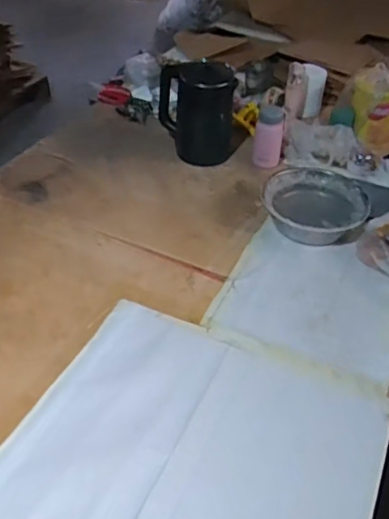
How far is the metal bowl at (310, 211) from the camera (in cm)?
117.9
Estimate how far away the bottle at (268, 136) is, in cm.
134.4
